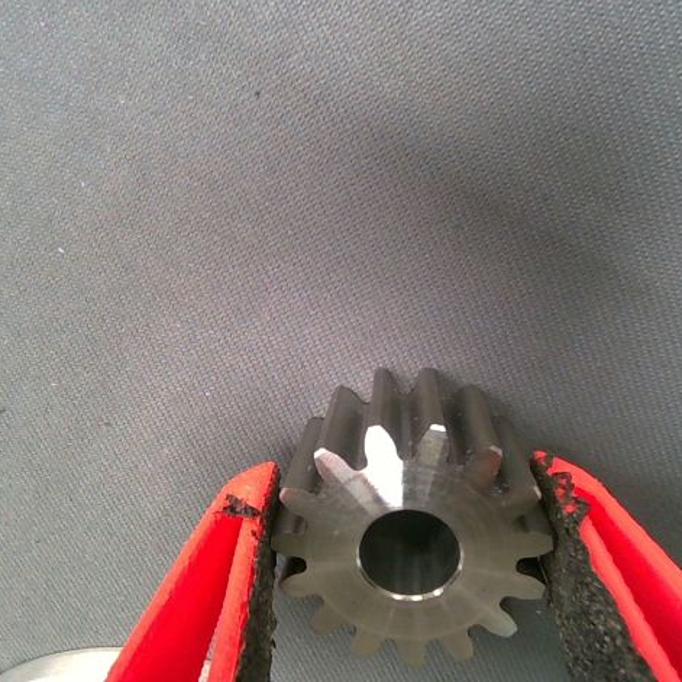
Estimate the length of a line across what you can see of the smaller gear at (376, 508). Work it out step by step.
Physical span ≈ 3.9 cm
Opposite edges: (281, 492), (550, 539)
Apparent span = √((550 − 281)² + (539 − 492)²) = 273 px
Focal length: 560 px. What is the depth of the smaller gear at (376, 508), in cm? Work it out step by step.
Depth = focal length × physical span ÷ apparent span = 560 × 3.9 ÷ 273 = 8.0 cm
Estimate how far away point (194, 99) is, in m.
0.091
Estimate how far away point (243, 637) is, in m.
0.063
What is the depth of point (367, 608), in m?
0.082
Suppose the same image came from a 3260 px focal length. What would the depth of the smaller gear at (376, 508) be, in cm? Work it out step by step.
Depth = focal length × physical span ÷ apparent span = 3260 × 3.9 ÷ 273 = 46.6 cm
